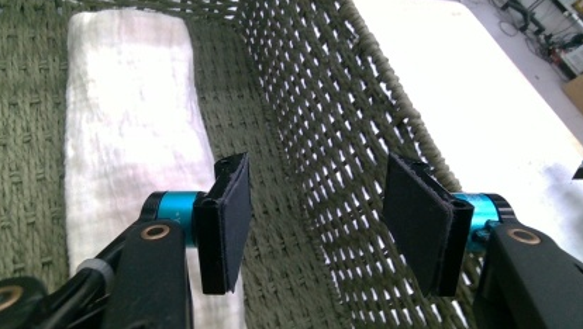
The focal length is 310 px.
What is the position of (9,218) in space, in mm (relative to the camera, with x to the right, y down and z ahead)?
(-141, 27, 151)

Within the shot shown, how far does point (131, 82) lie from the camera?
0.181m

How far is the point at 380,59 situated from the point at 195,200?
0.382ft

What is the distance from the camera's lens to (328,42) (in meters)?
0.179

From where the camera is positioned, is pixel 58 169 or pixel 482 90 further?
pixel 482 90

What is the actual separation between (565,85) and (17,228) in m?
3.541

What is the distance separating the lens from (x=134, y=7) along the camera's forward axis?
24.0 cm

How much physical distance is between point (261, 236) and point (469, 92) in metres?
0.398

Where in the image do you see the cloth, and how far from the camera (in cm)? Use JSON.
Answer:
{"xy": [130, 127], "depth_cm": 17.0}

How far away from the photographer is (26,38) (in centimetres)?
19.8

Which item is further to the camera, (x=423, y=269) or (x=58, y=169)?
(x=58, y=169)

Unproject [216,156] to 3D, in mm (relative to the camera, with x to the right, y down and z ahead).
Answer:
(-53, -5, 215)

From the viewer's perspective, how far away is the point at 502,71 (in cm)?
53.6

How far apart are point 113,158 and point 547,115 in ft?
2.131

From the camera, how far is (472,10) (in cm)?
261.0

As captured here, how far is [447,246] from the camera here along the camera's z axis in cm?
7.1

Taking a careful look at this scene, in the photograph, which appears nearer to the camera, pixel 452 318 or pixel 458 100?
pixel 452 318

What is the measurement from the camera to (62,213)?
6.35 inches
